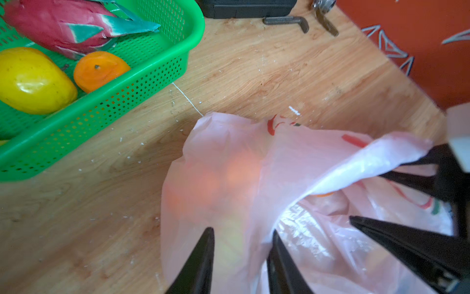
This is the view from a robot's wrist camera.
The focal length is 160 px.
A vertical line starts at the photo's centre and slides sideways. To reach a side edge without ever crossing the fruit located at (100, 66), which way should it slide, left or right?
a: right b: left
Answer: a
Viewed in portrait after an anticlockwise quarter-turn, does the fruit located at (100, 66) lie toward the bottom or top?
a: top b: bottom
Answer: b
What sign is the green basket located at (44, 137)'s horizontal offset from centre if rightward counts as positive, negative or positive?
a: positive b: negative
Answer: b
